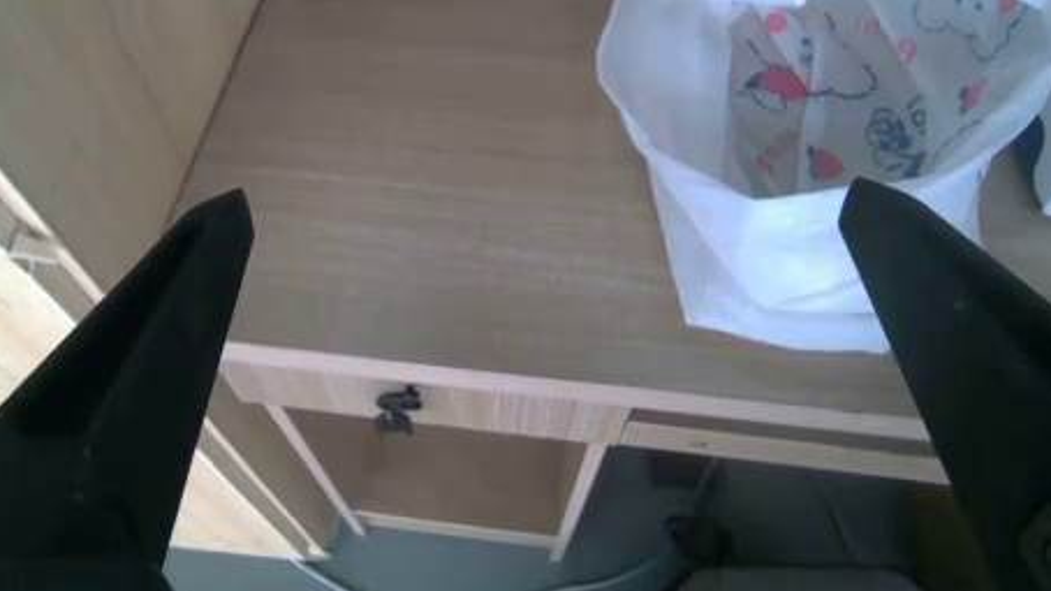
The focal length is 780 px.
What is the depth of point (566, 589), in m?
1.036
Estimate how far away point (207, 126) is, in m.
0.555
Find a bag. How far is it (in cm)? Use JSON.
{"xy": [834, 47], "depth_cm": 57.8}
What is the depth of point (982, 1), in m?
0.492
